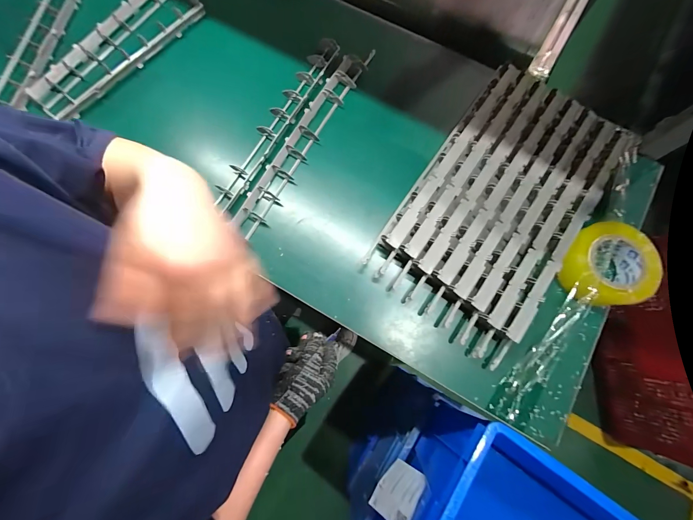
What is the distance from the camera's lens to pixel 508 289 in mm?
459

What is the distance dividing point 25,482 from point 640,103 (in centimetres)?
256.4

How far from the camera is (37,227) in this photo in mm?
198

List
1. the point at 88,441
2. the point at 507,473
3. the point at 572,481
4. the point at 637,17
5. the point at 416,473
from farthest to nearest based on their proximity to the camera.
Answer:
the point at 637,17, the point at 507,473, the point at 416,473, the point at 572,481, the point at 88,441

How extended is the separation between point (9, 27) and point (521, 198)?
3.940 feet

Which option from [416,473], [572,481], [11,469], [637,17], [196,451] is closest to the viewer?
[11,469]

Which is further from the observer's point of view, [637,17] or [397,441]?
[637,17]

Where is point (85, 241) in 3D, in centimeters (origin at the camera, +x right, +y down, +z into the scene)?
(-19.5, -1.4, 21.9)

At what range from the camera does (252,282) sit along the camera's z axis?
25.9 centimetres

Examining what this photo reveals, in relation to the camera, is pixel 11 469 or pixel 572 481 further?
pixel 572 481

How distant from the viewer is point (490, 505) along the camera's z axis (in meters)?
0.739

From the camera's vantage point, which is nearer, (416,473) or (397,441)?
(416,473)

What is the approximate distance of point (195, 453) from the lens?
235 millimetres

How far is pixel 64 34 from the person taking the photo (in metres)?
0.648

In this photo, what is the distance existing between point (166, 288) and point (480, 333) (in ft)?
1.512

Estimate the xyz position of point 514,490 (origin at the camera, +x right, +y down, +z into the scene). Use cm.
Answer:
(41.0, 56.3, 71.9)

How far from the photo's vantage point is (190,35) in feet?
2.085

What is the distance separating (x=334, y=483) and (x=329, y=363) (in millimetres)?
1069

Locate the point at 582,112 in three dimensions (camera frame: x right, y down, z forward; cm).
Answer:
(42.3, -26.4, 52.7)

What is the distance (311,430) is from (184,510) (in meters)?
1.245

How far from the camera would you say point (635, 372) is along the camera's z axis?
1226 mm

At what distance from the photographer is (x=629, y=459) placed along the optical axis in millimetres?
1333

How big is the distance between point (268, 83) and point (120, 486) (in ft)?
2.222
